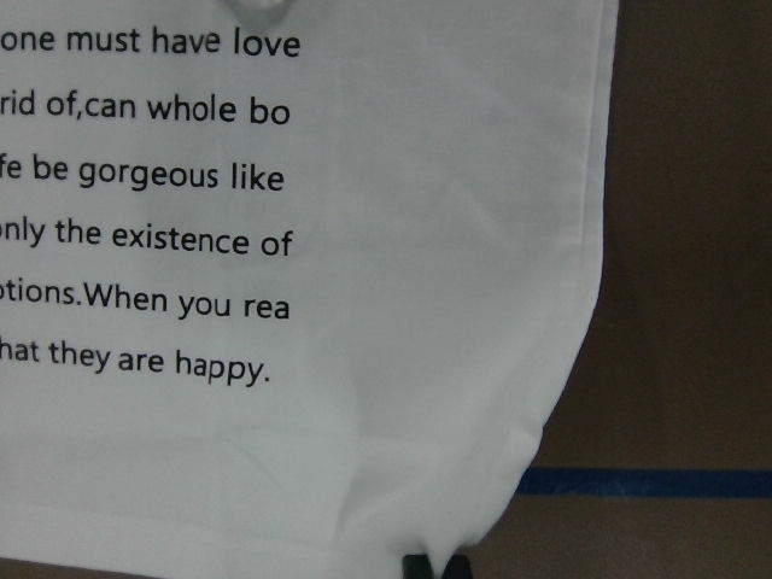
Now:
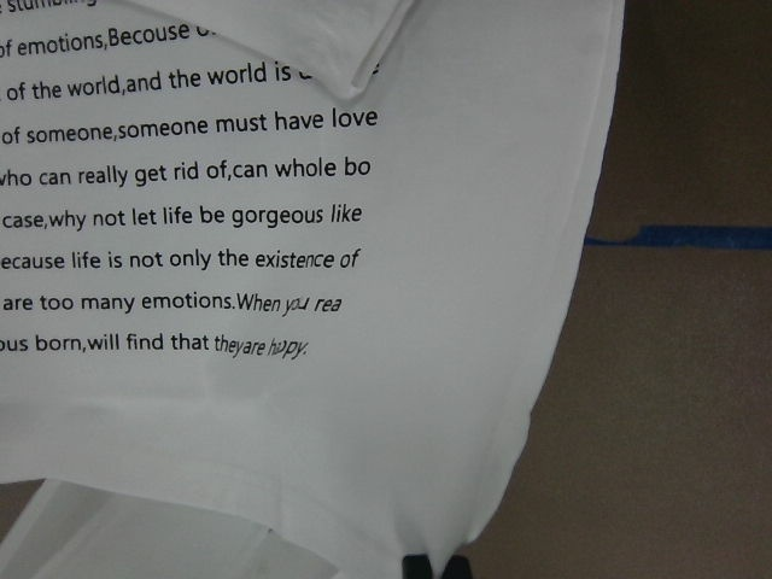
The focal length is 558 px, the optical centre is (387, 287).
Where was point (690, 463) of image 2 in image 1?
out of view
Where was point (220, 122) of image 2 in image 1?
out of view
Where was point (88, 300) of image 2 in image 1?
out of view
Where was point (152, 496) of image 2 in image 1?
out of view
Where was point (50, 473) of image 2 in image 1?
out of view
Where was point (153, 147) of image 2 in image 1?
out of view
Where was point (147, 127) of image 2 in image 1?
out of view
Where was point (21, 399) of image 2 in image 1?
out of view
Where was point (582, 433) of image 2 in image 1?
out of view
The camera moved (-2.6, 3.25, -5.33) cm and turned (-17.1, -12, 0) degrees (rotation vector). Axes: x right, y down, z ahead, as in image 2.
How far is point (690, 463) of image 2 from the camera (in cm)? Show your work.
Same point in image 1: out of view, so can't triangulate
Depth ≈ 28.4 cm
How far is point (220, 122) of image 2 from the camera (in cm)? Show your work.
Same point in image 1: out of view, so can't triangulate
Depth ≈ 21.6 cm
